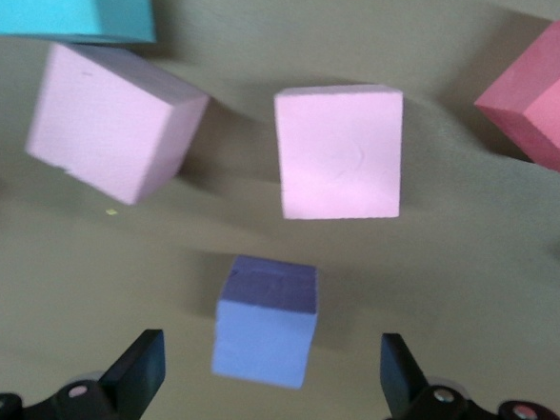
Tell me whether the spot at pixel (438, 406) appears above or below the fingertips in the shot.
Below.

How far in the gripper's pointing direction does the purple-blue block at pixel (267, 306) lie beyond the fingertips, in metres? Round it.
0.06 metres.

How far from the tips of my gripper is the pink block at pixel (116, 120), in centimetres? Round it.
13 centimetres.

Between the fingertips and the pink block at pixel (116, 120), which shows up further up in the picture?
The pink block at pixel (116, 120).

